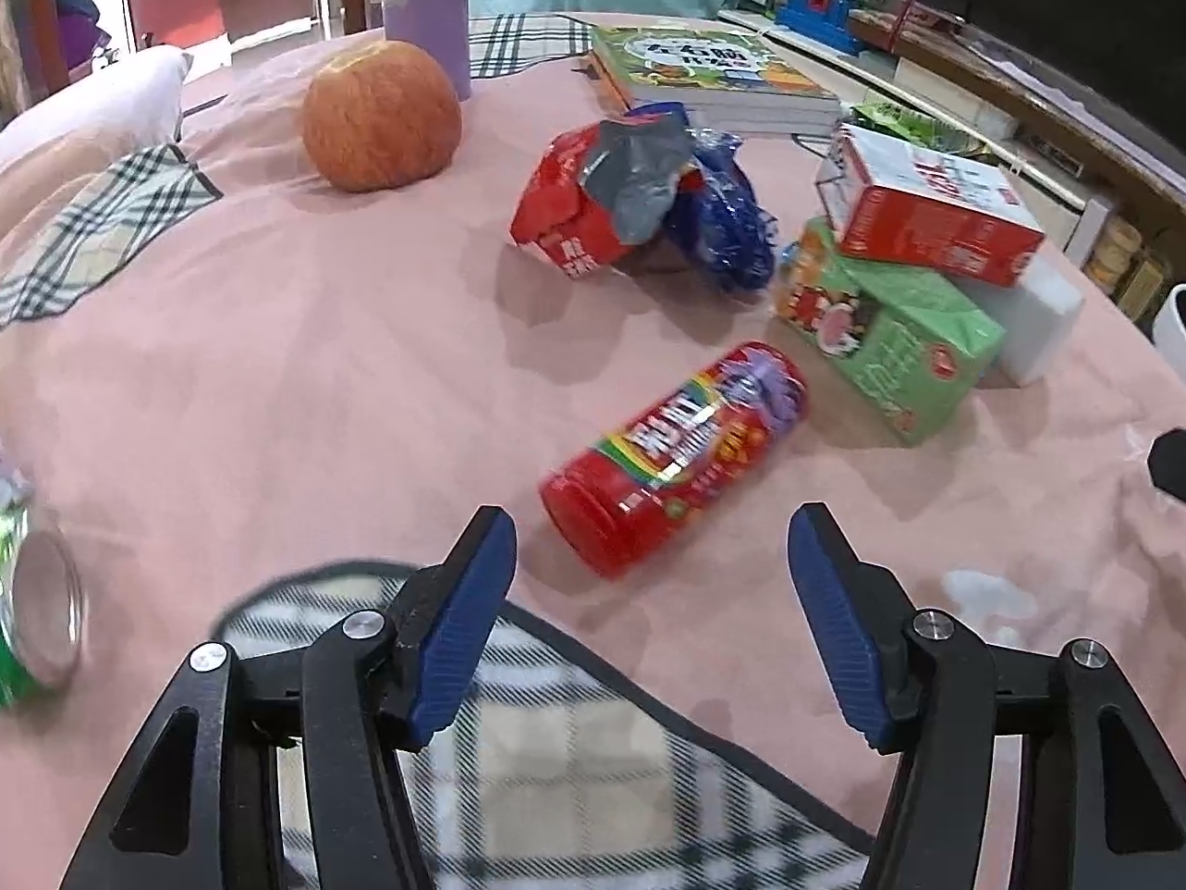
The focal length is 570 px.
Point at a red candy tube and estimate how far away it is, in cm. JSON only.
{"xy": [676, 453], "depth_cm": 15.5}
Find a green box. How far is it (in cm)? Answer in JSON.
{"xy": [891, 331], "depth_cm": 18.7}
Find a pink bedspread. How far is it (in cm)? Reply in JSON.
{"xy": [303, 353], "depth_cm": 19.4}
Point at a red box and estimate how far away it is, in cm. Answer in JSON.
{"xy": [936, 205], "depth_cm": 17.5}
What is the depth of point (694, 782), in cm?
11.3
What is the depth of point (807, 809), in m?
0.107
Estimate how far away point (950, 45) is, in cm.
105.6
